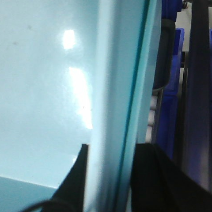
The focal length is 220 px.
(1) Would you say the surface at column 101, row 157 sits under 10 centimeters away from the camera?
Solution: yes
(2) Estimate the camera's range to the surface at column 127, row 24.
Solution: 0.084 meters
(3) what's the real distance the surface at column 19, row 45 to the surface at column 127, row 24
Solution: 0.158 meters
